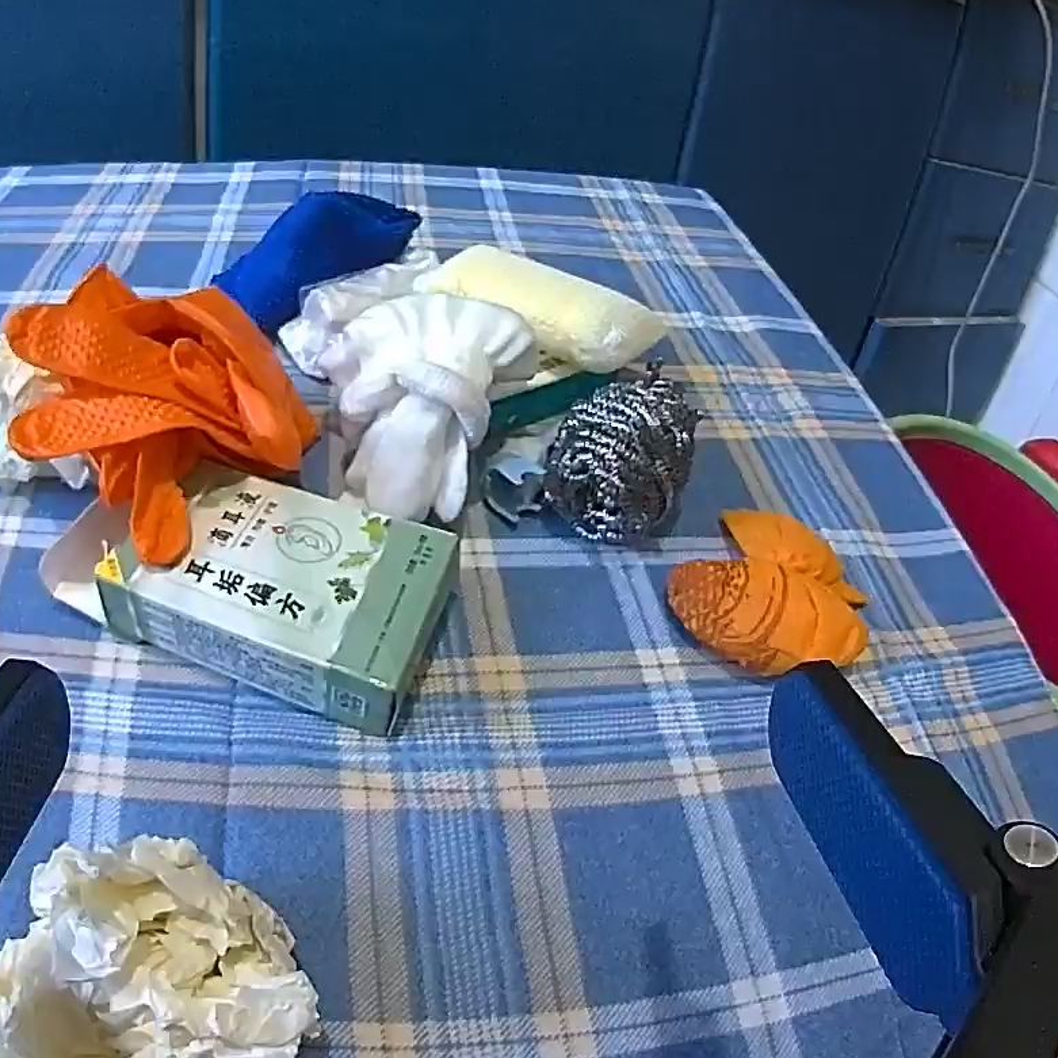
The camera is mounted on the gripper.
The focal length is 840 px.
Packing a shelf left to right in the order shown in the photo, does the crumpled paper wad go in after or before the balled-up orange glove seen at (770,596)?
Before.
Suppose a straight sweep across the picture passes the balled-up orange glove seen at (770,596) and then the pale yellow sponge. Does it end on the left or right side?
Left.
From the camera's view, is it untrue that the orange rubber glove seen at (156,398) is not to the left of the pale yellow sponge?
Yes.
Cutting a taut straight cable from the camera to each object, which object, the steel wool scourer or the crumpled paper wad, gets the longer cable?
The steel wool scourer.
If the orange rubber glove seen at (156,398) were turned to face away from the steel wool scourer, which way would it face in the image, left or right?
Left.
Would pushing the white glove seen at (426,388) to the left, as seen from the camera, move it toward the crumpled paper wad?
Yes.
